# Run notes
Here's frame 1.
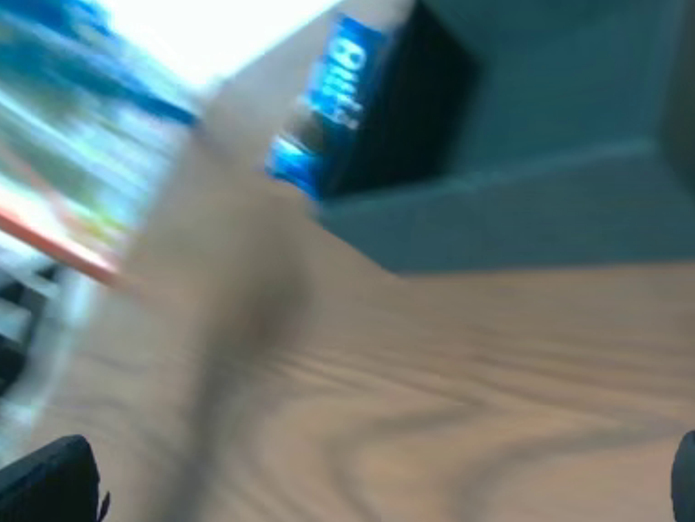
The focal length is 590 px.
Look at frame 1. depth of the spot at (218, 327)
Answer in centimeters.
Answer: 54.6 cm
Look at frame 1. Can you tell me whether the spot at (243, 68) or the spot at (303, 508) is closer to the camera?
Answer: The spot at (303, 508)
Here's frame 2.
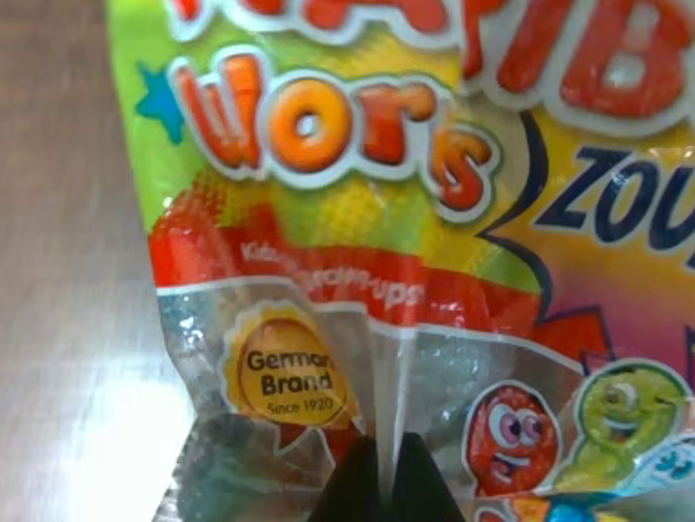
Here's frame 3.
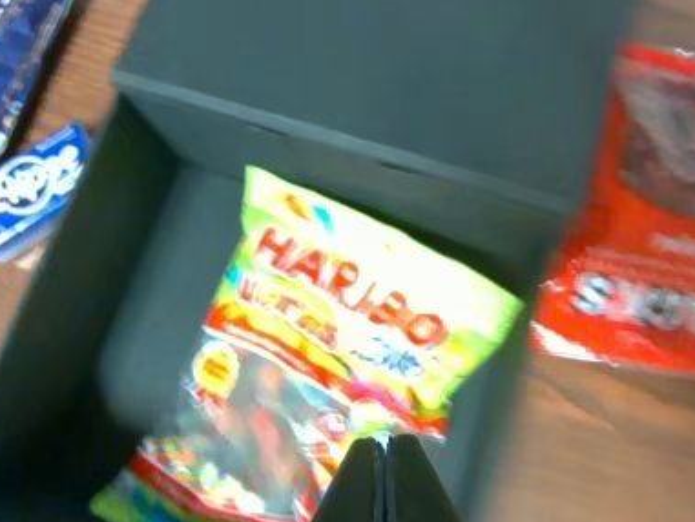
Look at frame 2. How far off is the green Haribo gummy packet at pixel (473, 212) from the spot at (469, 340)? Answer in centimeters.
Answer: 2.2 cm
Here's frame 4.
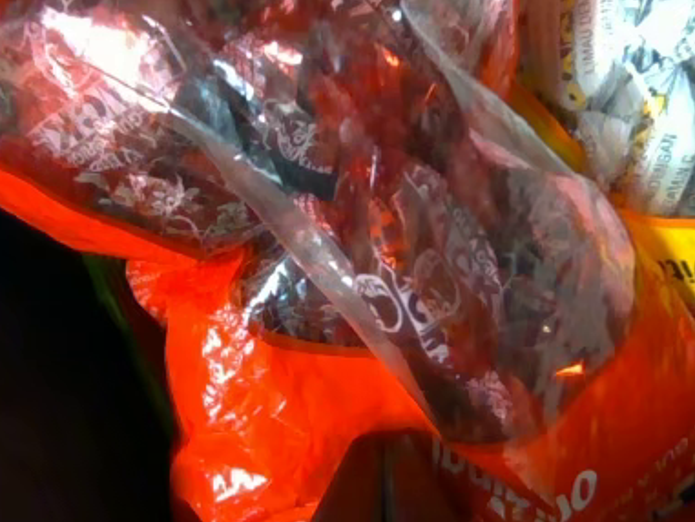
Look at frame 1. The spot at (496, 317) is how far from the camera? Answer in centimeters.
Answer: 30.4 cm
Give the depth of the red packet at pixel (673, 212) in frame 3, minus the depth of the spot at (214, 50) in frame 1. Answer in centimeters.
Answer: -79.9 cm
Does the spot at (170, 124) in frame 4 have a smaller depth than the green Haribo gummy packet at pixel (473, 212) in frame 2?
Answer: Yes
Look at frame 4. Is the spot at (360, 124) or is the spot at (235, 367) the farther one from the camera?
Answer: The spot at (235, 367)
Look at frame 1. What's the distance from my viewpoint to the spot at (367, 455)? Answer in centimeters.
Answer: 32.4 cm
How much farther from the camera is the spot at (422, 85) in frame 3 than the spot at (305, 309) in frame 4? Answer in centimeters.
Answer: 15.6 cm
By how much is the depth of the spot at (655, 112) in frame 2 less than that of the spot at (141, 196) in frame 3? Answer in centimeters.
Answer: 19.3 cm
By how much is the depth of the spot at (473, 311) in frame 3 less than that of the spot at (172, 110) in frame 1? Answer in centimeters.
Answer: 79.2 cm
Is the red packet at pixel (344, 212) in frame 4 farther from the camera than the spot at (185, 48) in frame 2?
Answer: No
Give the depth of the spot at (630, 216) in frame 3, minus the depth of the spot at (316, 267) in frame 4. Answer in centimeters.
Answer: 19.9 cm
